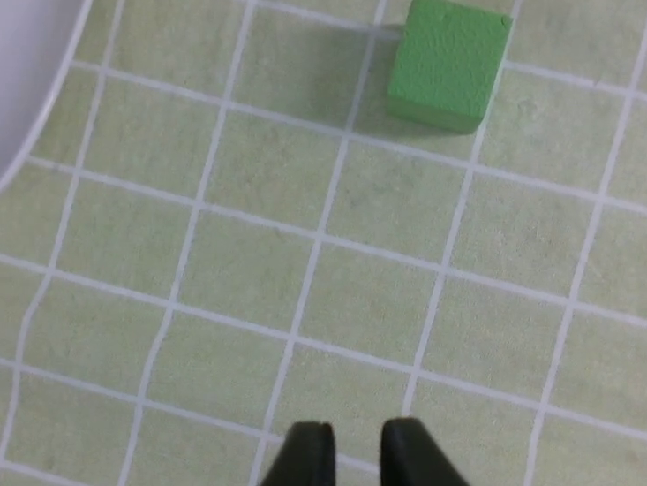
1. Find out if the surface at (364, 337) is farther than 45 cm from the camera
no
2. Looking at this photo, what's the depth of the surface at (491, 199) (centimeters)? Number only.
30.6
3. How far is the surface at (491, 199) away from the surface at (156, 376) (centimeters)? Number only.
14.6
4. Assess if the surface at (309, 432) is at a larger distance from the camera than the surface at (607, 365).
no
